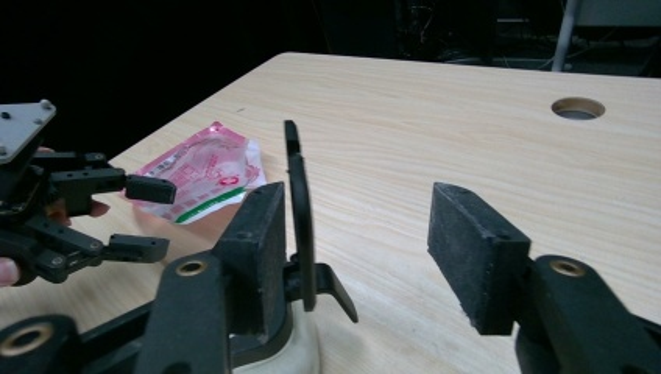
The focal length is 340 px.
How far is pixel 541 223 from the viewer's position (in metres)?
0.28

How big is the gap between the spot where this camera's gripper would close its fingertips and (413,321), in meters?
0.16

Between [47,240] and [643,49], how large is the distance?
77.18 inches

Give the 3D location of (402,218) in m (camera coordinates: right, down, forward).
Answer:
(0.066, 0.029, 0.309)

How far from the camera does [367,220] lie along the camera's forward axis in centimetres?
31.7

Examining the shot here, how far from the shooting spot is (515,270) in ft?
0.22

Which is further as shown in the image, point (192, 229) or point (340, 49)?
point (340, 49)

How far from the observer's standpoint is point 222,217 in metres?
0.36

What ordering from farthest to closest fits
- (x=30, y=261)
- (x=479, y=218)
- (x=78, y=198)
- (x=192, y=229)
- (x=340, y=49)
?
(x=340, y=49) → (x=192, y=229) → (x=78, y=198) → (x=30, y=261) → (x=479, y=218)

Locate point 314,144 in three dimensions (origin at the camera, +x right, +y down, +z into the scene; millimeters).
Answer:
(-20, -54, 431)

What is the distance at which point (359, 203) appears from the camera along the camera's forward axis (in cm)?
33.6

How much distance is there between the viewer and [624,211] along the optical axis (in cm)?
26.7

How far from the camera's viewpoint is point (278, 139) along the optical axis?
1.503ft

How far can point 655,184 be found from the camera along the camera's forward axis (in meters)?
0.28

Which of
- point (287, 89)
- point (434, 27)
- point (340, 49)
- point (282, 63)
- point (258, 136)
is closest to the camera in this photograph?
point (258, 136)

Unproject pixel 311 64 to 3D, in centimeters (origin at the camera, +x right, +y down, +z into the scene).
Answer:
(-3.6, -22.9, 63.5)

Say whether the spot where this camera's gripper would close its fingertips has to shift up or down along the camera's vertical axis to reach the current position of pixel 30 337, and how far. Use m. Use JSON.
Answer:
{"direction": "down", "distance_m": 0.017}

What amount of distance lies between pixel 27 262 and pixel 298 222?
225 millimetres

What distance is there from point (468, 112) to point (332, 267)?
10.30 inches

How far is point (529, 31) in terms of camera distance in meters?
1.66

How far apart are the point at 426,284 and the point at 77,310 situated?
12.36 inches

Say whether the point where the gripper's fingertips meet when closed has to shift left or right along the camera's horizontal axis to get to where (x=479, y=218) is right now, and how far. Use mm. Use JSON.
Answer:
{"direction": "right", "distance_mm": 24}

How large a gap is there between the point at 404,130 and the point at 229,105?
0.31m

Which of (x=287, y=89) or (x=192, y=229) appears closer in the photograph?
(x=192, y=229)

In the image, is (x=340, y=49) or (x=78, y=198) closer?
(x=78, y=198)

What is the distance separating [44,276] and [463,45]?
6.404 ft

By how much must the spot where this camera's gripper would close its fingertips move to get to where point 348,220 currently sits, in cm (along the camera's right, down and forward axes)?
(0.9, 2.6, 21.0)
